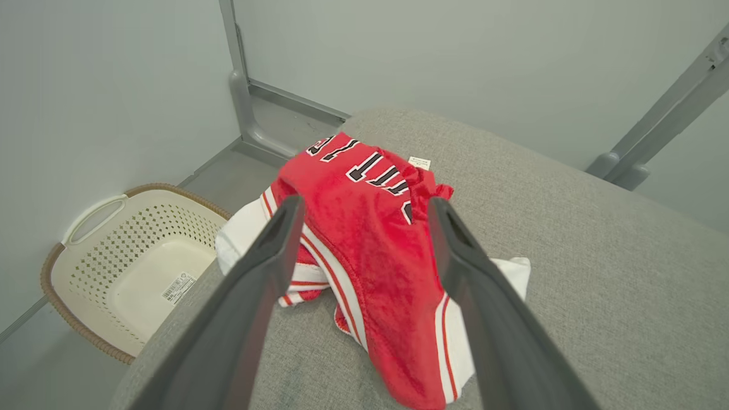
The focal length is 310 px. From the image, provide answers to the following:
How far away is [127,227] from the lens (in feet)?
1.859

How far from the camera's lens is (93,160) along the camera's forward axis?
0.462 metres

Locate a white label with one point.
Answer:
[420,162]

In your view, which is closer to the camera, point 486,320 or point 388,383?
point 486,320

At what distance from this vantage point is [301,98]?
35.17 inches

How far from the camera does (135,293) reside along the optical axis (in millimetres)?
580

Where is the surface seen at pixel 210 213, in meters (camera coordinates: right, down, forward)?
(-0.315, 0.018, 0.623)

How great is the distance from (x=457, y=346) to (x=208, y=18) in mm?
628

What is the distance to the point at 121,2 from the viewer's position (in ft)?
1.273

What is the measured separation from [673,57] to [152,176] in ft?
3.173

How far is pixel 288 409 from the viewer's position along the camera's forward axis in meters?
0.218

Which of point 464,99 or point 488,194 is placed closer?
point 488,194

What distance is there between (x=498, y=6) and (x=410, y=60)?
20.4 cm

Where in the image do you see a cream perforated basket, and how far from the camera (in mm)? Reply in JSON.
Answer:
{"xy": [159, 232], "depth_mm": 619}

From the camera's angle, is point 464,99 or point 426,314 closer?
point 426,314

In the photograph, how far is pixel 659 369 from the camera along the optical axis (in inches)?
10.03

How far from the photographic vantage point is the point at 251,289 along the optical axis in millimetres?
70

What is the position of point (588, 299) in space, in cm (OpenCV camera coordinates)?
(20.5, 8.7, 28.5)

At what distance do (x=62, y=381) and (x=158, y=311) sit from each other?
18.2 centimetres
